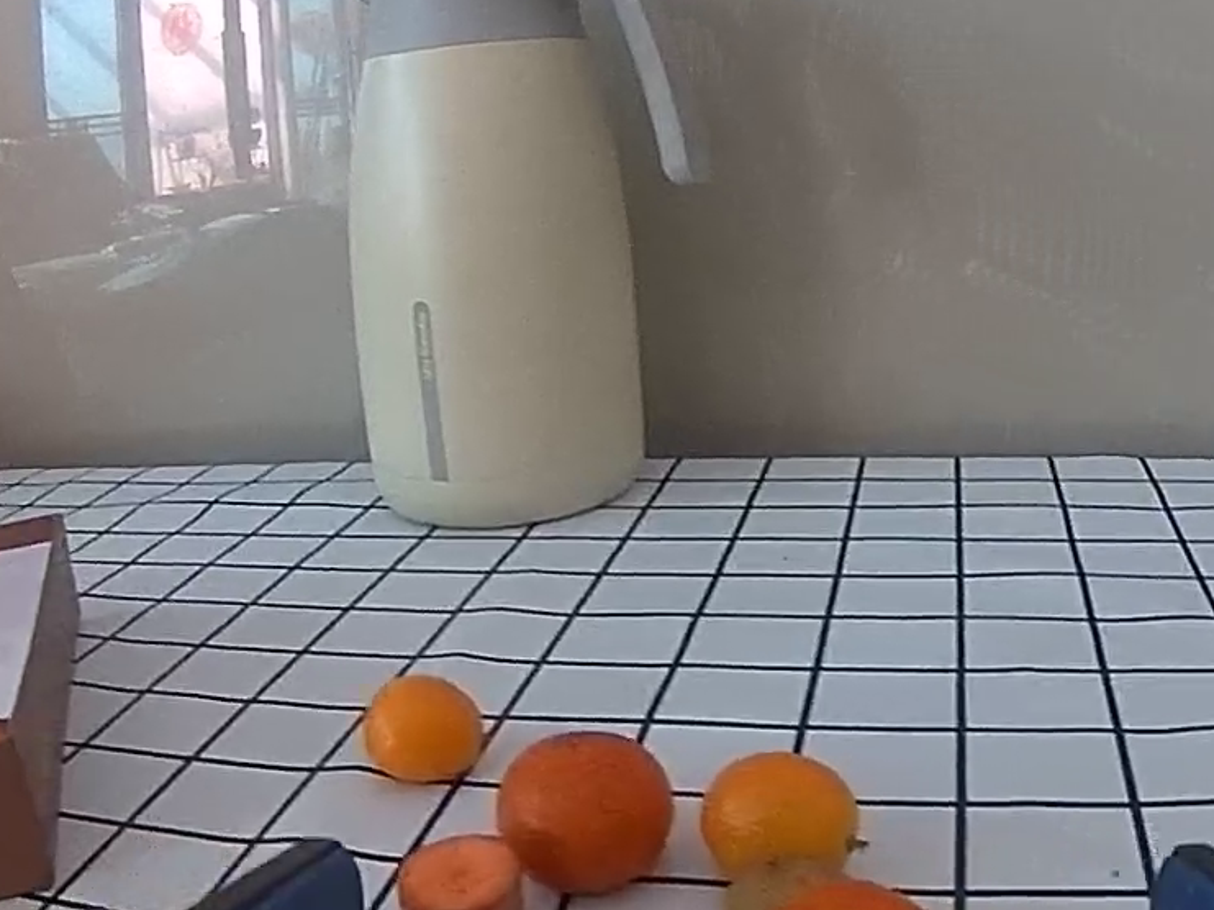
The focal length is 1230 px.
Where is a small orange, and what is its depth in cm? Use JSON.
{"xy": [423, 727], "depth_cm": 33.1}
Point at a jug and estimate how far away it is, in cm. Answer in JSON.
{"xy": [495, 276], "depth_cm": 50.4}
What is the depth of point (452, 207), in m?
0.494
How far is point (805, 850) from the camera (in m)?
0.271
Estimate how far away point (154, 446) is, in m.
0.714
